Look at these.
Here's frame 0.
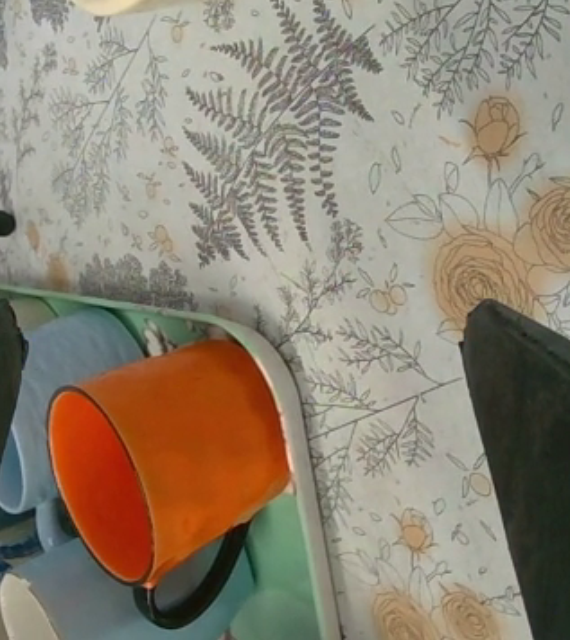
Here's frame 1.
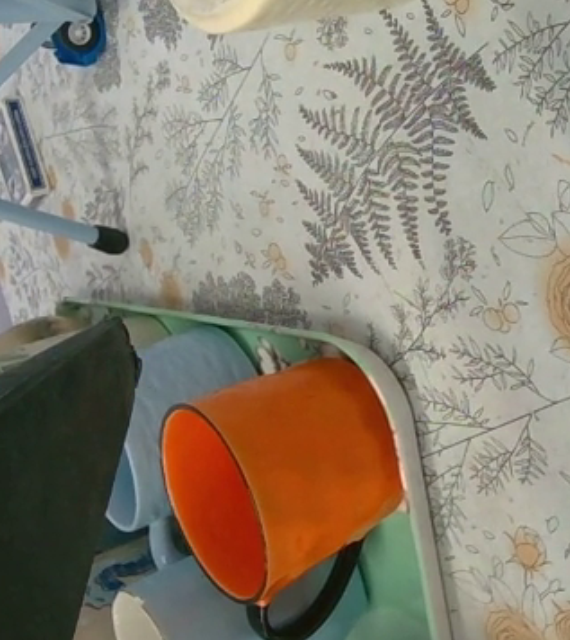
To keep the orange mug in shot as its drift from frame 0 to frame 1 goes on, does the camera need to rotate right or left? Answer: Right
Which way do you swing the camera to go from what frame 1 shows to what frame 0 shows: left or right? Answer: Right
